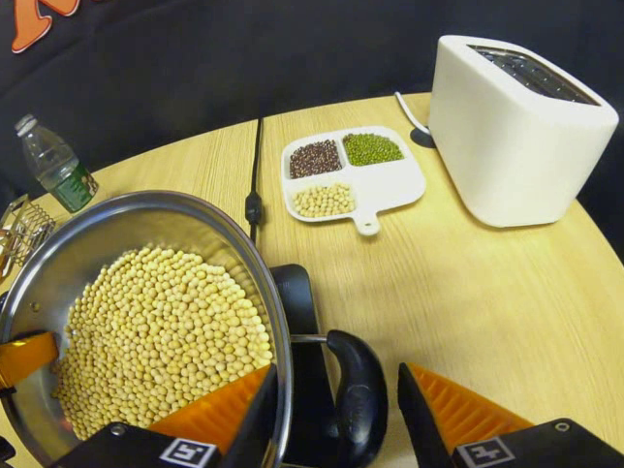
What's the distance from my viewpoint to point (539, 47) in millimetres? Leave out the unit.
398
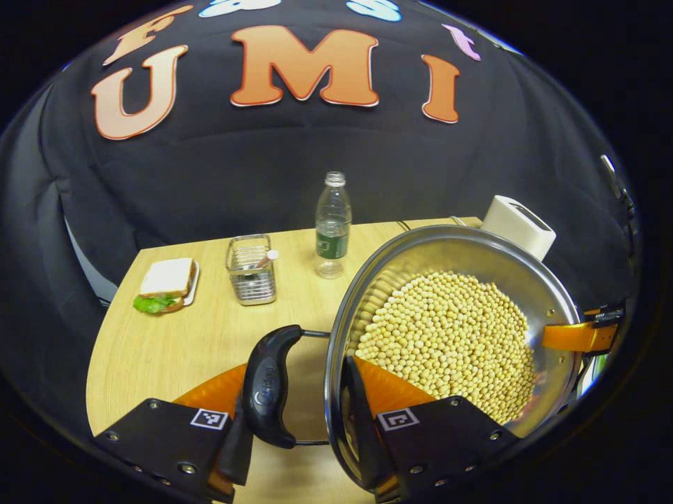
What's the distance from my viewpoint to point (147, 215) in millimetres? Leave out the unit.
419
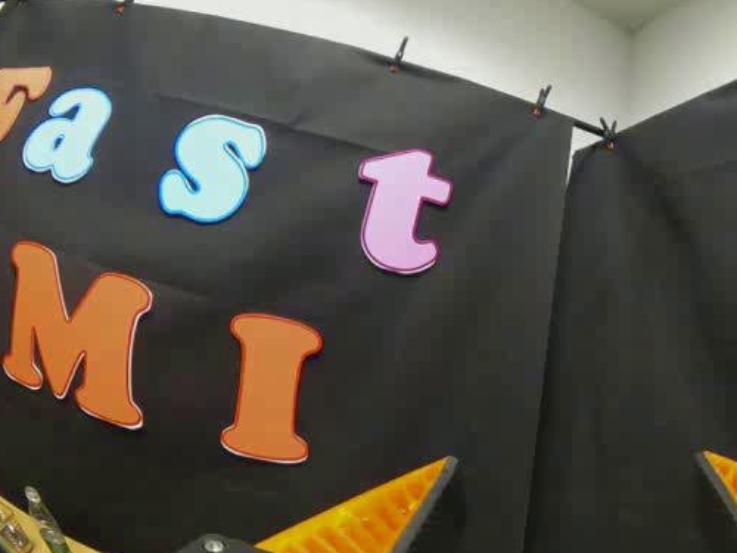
What's the distance from my viewpoint to point (521, 288) in millimetres? Leave out the unit.
969
